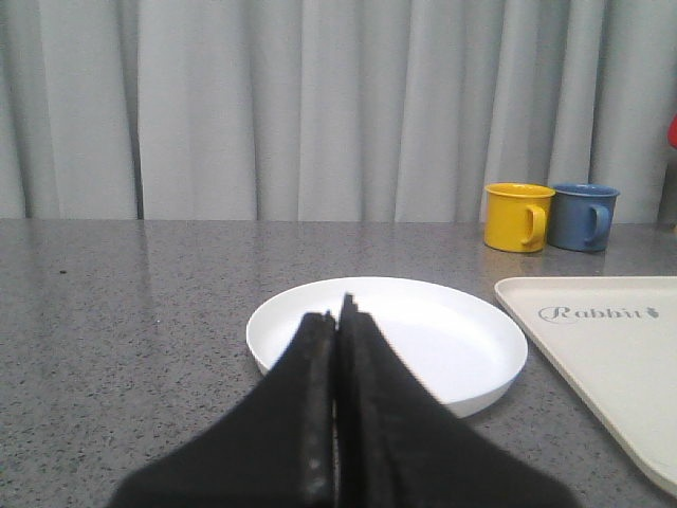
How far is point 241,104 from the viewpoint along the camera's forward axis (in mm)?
667

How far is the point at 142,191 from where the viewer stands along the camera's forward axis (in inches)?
28.08

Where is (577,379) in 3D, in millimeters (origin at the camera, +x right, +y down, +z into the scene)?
(143, 90, 316)

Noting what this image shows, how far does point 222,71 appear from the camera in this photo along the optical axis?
0.65 m

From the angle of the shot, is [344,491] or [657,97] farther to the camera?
[657,97]

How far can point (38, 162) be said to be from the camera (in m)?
0.69

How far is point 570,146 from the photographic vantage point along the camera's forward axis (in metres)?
0.70

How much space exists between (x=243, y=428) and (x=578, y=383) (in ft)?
0.96

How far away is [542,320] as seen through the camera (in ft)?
1.35

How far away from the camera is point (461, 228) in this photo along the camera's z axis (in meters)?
0.70

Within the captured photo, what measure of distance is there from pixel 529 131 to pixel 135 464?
617 millimetres

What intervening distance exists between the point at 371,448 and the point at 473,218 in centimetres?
69.5

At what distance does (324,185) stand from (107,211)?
0.29 metres

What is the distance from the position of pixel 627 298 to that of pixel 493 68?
359 millimetres

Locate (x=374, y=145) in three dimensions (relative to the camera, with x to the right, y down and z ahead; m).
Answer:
(0.048, -0.116, 0.705)

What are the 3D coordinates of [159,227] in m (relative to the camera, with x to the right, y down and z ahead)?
(-0.234, -0.005, 0.677)

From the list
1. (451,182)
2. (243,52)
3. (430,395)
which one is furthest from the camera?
(451,182)

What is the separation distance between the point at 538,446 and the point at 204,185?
0.54m

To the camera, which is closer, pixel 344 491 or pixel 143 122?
pixel 344 491

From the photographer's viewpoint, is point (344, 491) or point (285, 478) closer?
point (285, 478)

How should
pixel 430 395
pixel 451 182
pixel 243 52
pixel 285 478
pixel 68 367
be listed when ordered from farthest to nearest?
pixel 451 182
pixel 243 52
pixel 68 367
pixel 430 395
pixel 285 478

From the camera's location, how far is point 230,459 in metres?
0.06

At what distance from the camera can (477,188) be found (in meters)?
0.73
